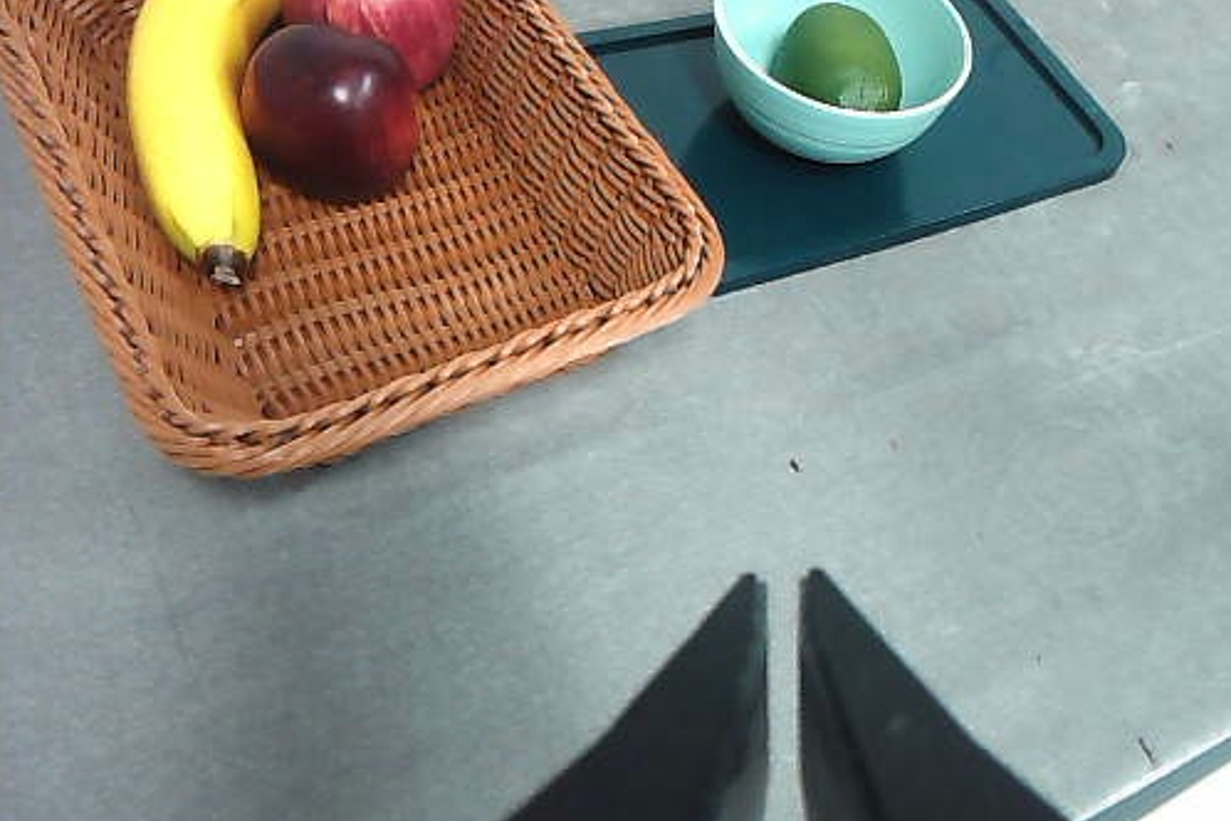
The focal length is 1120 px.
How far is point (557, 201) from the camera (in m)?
0.455
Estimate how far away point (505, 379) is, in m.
0.362
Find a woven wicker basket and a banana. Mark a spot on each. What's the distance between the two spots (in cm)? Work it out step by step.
Woven wicker basket: pixel (559, 273), depth: about 44.9 cm
Banana: pixel (184, 85), depth: about 40.9 cm
Difference in the image plane: about 14.4 cm
Depth difference = 44.9 - 40.9 = 4.0 cm
Straight-line distance = sqrt(difference in the image plane^2 + depth difference^2) = sqrt(14.4^2 + 4.0^2) = 14.9 cm
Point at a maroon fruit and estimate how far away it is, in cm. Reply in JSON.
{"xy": [332, 107], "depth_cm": 40.5}
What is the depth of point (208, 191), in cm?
39.0
